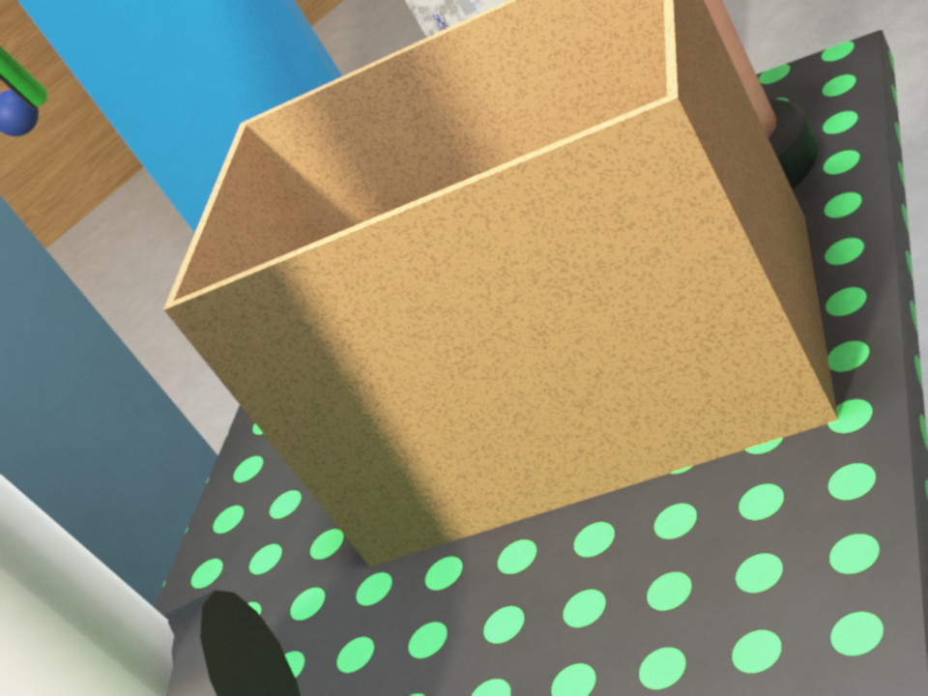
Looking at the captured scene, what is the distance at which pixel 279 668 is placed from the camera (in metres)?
0.737

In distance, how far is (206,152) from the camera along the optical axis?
7.986 ft

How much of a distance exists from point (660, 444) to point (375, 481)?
0.169 meters

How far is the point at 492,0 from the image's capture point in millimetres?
2577

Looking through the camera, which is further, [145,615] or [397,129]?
[397,129]

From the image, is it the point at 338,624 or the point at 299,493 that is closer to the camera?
the point at 338,624

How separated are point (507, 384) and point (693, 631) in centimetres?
16.7

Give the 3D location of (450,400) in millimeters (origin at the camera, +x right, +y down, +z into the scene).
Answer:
(-7, 29, 808)

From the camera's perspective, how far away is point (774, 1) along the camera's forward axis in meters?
3.233

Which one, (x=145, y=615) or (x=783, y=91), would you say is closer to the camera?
(x=145, y=615)

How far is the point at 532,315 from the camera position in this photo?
76.5cm

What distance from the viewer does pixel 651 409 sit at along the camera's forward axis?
2.620 ft

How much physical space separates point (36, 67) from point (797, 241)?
3728mm

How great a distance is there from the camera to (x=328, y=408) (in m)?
0.820

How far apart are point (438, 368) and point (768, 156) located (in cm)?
25.8

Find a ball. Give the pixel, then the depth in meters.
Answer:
(15, 115), 0.879 meters

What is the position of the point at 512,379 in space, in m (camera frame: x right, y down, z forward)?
(0.027, 0.017, 0.794)

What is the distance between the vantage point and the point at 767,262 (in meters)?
0.752
